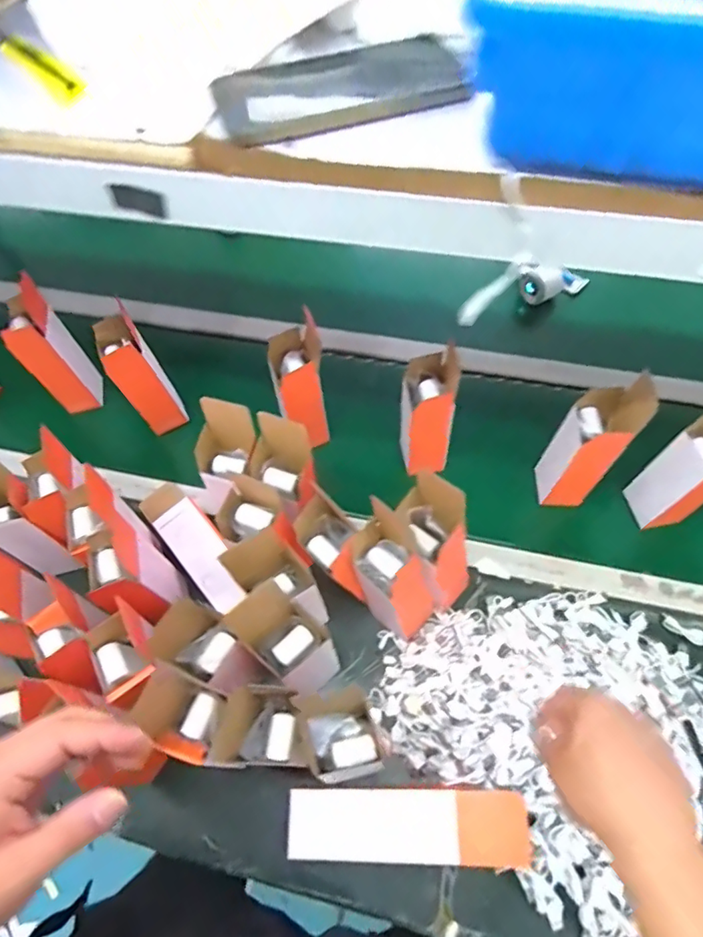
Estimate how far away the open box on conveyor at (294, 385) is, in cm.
77.9
